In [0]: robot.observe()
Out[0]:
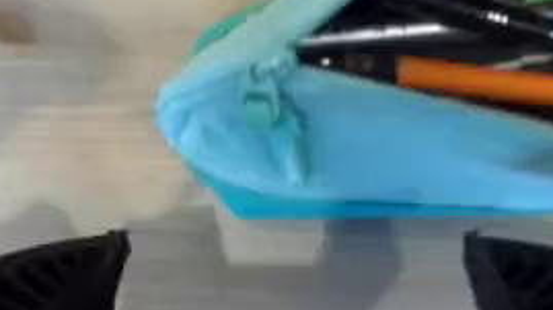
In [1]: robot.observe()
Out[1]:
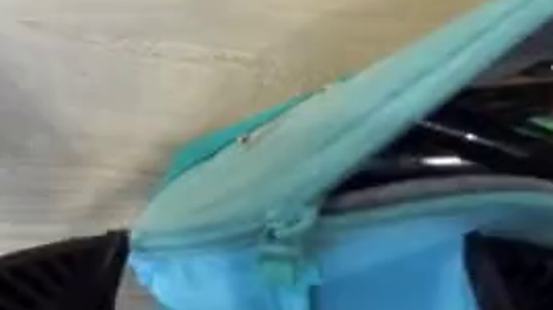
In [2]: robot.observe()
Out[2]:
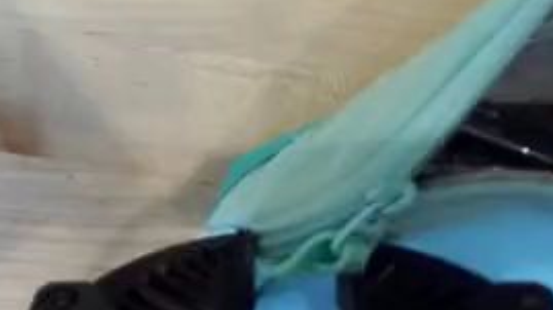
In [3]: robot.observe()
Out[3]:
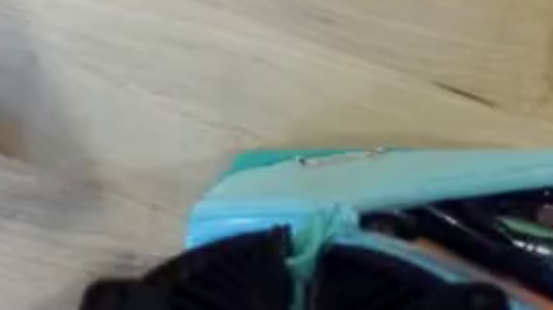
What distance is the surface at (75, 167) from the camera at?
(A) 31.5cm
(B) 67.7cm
A
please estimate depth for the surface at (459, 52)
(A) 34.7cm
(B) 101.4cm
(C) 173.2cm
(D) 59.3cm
A
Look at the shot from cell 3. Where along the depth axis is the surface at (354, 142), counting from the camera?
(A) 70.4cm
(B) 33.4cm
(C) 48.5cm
B
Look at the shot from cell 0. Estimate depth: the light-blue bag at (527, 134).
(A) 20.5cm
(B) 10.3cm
A
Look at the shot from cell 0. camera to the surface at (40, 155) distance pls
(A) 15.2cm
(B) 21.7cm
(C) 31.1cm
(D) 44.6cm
C
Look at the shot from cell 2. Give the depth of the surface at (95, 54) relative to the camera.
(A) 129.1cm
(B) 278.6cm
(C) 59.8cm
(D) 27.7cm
D
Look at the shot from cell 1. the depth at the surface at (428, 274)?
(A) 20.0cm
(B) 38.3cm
A
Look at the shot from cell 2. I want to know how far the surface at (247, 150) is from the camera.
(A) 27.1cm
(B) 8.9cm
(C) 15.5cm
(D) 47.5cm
A
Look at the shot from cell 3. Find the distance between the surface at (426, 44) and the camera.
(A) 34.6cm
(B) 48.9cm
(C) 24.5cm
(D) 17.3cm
A
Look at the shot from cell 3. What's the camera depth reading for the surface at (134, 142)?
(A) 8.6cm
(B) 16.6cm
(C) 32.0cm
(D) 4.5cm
C
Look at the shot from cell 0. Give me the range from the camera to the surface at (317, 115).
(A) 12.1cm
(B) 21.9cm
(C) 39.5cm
B
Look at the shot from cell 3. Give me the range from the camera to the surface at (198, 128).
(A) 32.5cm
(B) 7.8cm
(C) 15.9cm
A
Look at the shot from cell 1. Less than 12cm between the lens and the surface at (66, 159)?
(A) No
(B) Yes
A
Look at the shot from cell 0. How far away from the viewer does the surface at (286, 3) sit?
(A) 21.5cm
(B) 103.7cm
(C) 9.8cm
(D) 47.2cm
A
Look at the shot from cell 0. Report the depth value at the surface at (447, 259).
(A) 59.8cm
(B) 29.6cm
B
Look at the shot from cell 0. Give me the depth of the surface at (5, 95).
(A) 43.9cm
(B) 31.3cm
B
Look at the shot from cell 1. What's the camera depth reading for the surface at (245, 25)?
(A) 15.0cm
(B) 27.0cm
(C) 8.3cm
B
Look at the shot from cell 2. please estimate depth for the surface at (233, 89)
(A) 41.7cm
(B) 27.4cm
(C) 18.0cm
B
